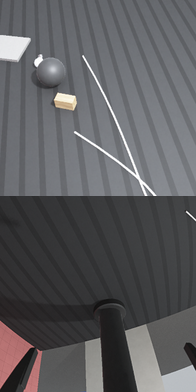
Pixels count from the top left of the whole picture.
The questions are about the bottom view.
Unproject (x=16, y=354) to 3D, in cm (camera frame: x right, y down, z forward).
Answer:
(-29.2, 21.5, 43.7)

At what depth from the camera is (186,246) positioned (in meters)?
0.288

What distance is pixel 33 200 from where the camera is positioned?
0.211 m

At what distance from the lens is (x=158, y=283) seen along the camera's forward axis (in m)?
0.357

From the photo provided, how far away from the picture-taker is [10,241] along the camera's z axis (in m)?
0.258

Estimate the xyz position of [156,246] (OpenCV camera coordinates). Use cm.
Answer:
(12.6, -10.1, 28.9)

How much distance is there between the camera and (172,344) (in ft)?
6.712

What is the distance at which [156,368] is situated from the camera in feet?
3.656

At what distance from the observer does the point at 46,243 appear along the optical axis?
0.890 feet

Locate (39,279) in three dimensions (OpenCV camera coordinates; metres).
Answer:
(-0.138, -0.035, 0.328)

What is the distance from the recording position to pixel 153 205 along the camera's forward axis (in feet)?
0.752

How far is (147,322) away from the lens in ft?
1.536
